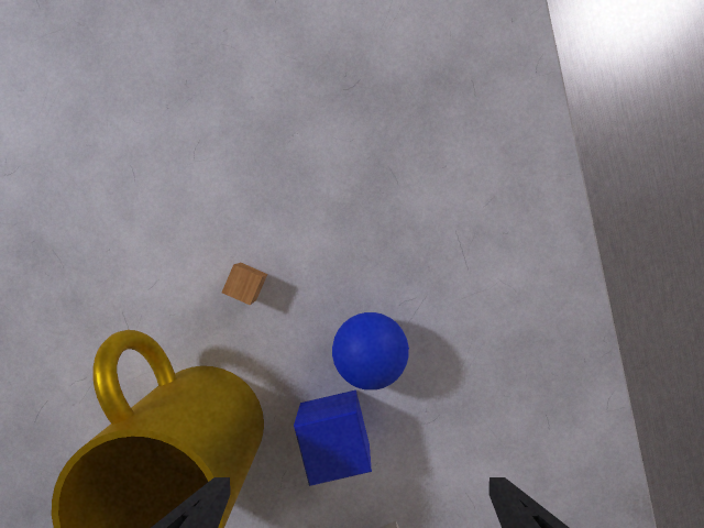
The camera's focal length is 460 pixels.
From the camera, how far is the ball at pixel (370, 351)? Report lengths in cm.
23.8
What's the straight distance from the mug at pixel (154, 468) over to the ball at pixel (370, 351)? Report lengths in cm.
14.9
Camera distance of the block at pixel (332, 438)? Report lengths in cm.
24.9
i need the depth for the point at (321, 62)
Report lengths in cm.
26.9
